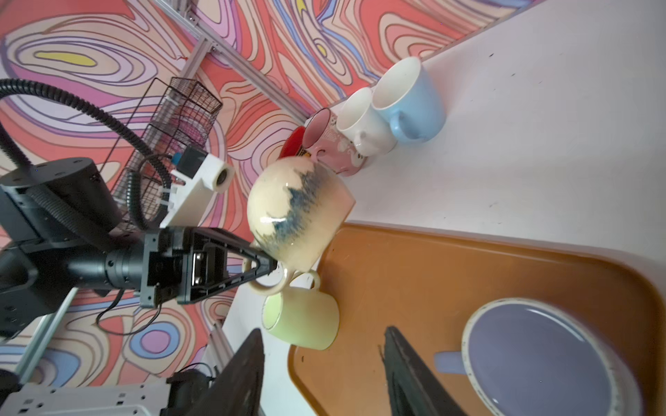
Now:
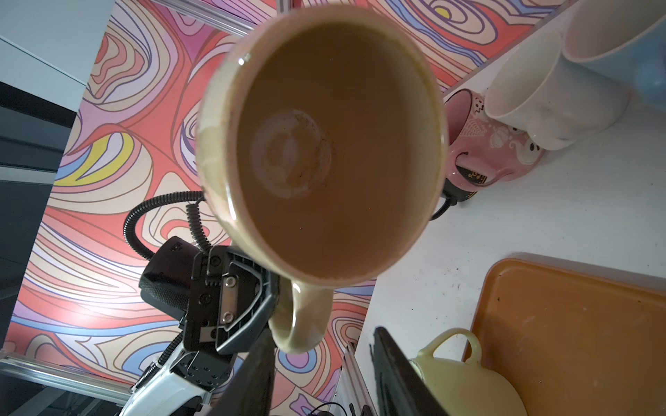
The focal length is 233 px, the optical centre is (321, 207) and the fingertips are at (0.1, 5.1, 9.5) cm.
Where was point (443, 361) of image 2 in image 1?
[297, 288]
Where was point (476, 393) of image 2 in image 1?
[313, 307]
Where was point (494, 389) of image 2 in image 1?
[324, 303]
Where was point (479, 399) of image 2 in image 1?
[315, 306]
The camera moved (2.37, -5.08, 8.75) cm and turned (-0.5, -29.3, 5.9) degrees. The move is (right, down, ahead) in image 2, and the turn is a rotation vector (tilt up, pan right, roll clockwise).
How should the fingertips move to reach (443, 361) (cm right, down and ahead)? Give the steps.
Same point in image 1: (297, 288)
Lens distortion: small
With the camera's turn undone = (297, 288) rotated by (0.5, 29.3, -5.9) degrees = (431, 289)
Shift in y = 289 - 361 = -72 px
Pixels from centre = 289 - 207 = 82 px
Depth = (focal length * move down - pixels from centre * move ahead) / shift = (233 * (-5.08) - 82 * 8.75) / (-72) = (-1183.64 - 717.5) / (-72) = -1901.14 / (-72) = 26.4 cm
Right of the camera: about 13.8 cm
Down from the camera: about 16.3 cm
Offset = (right, down, depth) - fingertips = (13.8, 16.3, 26.4) - (0.1, 5.1, 9.5) = (13.7, 11.2, 16.9) cm
Would closing now pinch that exact spot? no
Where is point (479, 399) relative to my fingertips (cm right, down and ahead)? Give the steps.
Same point in image 1: (315, 306)
Lens distortion: small
With the camera's turn undone = (315, 306) rotated by (0.5, 29.3, -5.9) degrees = (456, 311)
Shift in y = 311 - 399 = -88 px
Pixels from centre = 311 - 207 = 104 px
Depth = (focal length * move down - pixels from centre * move ahead) / shift = (233 * (-5.08) - 104 * 8.75) / (-88) = (-1183.64 - 910) / (-88) = -2093.64 / (-88) = 23.8 cm
Right of the camera: about 16.2 cm
Down from the camera: about 18.3 cm
Offset = (right, down, depth) - fingertips = (16.2, 18.3, 23.8) - (0.1, 5.1, 9.5) = (16.1, 13.2, 14.3) cm
Would closing now pinch that exact spot? no
